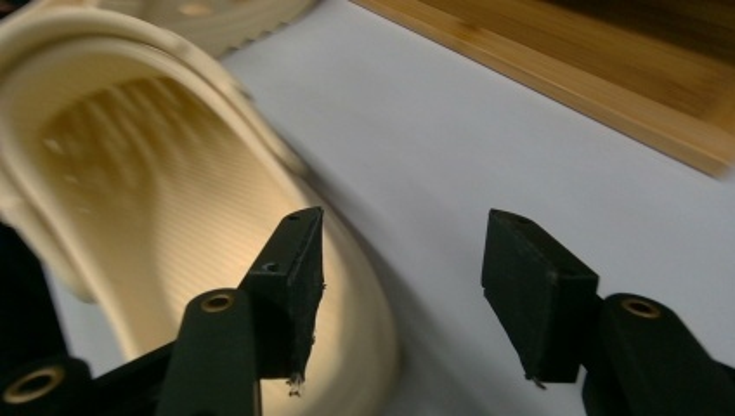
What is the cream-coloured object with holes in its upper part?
It is a clog-style shoe.
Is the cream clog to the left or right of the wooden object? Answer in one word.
Left
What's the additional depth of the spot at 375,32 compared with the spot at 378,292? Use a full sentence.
Taking the spot at 378,292 as the reference, the spot at 375,32 is farther away by 0.116 meters.
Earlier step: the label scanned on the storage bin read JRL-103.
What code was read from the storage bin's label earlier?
JRL-103
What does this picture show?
A robot gripper's two black fingers are over a pale surface, with a cream clog on the left and a wooden object at the upper right.
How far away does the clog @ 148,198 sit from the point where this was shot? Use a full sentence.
The distance from the camera to the clog @ 148,198 is 0.203 meters.
